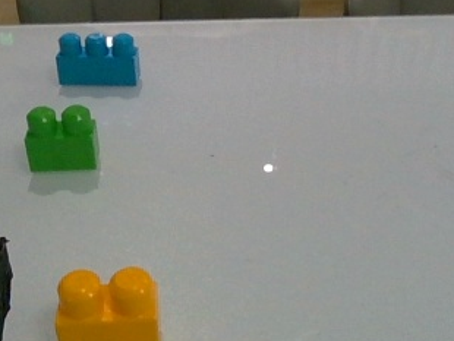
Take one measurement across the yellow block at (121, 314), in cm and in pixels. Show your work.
Actual size ≈ 6.3 cm
Opposite edges: (57, 318), (159, 312)
Apparent size = √((159 - 57)² + (318 - 312)²) = 102 px
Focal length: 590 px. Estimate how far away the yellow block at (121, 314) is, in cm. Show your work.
Depth = focal length · actual size / apparent size = 590 · 6.3 / 102 = 36.4 cm
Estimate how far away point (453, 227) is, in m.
0.47
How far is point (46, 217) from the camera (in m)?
0.50
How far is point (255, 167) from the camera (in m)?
0.56
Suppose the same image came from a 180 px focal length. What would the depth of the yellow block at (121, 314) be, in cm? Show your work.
Depth = focal length · actual size / apparent size = 180 · 6.3 / 102 = 11.1 cm
